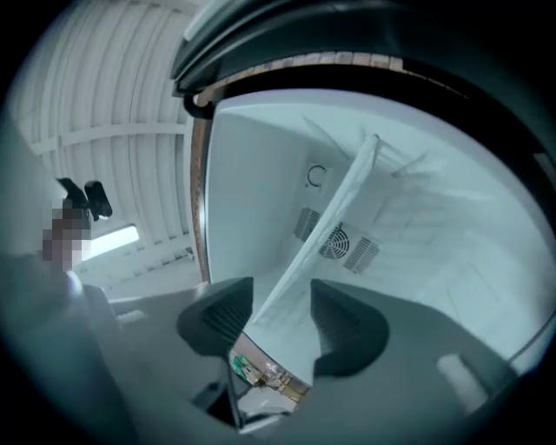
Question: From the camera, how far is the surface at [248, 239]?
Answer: 25.8 centimeters.

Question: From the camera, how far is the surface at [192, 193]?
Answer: 118.6 centimeters.

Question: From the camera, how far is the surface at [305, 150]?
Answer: 24.5 centimeters.

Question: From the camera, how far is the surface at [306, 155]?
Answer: 25.5 centimeters.

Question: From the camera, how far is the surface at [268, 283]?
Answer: 32.9 centimeters.

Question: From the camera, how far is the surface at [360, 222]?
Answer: 23.3 centimeters.

